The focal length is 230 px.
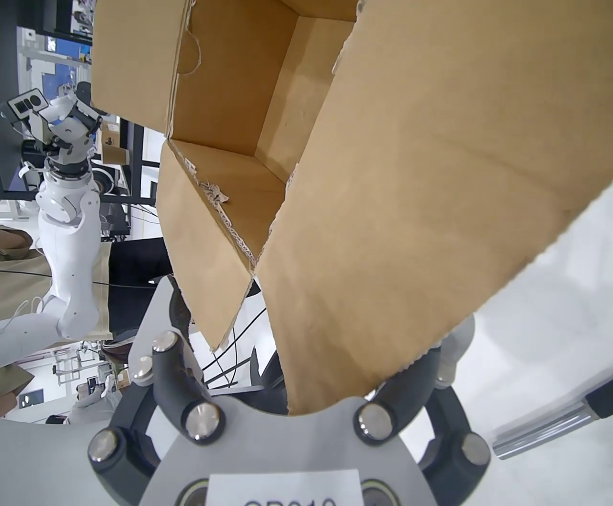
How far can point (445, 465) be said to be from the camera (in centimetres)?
6.0

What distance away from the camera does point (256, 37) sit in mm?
310

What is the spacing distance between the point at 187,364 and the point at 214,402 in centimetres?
2.1

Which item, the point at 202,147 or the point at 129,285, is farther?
the point at 129,285

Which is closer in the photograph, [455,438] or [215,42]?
[455,438]

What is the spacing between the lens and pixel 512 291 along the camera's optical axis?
0.609 ft

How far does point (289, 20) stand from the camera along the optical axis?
1.040ft

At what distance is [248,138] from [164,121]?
5.09 inches

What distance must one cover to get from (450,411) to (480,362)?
0.19 metres

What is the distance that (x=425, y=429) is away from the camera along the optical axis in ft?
0.79

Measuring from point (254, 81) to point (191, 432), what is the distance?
42.0 cm

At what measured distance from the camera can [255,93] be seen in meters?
0.36

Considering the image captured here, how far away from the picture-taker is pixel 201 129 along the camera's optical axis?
0.35 metres

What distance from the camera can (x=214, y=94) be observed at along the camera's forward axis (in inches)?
12.85

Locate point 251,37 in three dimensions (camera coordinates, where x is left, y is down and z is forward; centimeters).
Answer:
(6.2, -29.2, 30.6)

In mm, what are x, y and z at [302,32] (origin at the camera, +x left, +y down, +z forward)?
(-9, -312, 318)

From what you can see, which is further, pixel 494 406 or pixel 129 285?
pixel 129 285

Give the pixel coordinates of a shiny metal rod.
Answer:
[550, 424]
